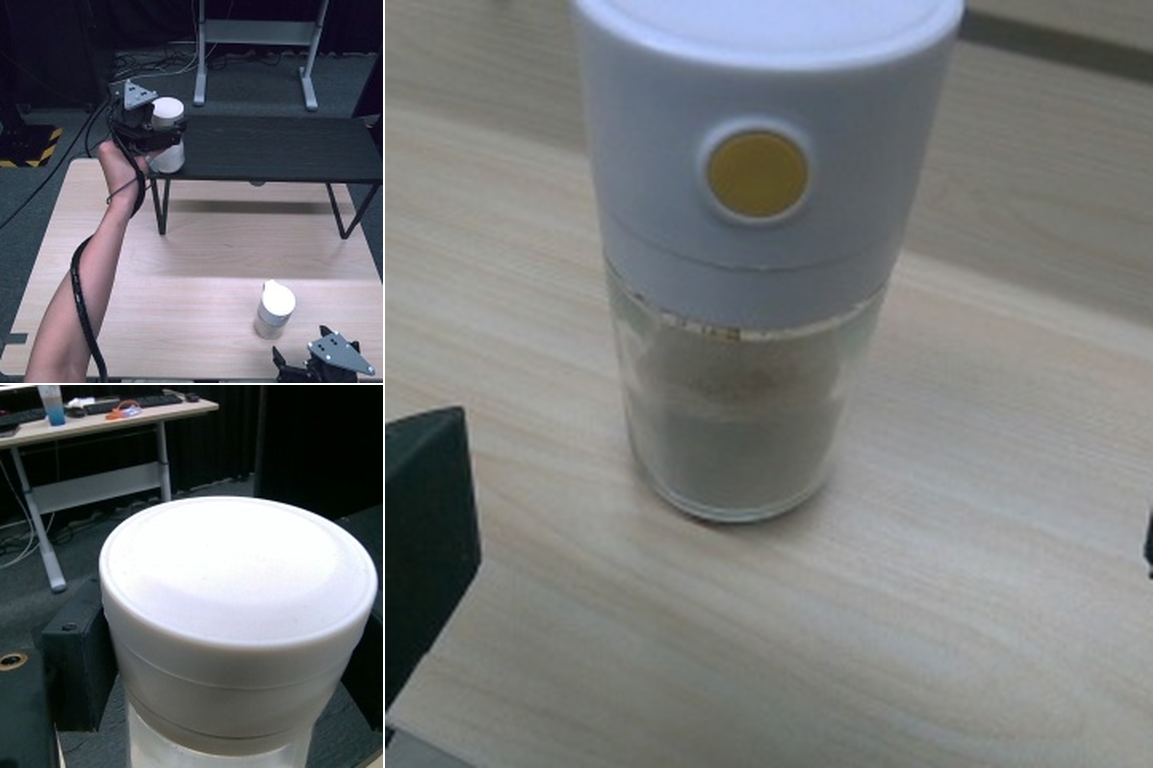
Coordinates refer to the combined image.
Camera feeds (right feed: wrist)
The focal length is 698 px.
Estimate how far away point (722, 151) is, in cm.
9.5
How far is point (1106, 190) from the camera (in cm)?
29.3
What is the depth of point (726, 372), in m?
0.132
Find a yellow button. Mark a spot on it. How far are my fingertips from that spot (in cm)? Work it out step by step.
Where the fingertips would meet: at (800, 423), depth ≈ 11.2 cm
Yellow button: at (764, 177), depth ≈ 9.7 cm
Ahead = object depth - fingertip depth = 9.7 - 11.2 = -1.5 cm
Right of the fingertips ≈ -0.6 cm
Down from the fingertips ≈ -3.5 cm
Straight-line distance = √(ahead² + right² + down²) = √((-1.5)² + (-0.6)² + (-3.5)²) = 3.9 cm
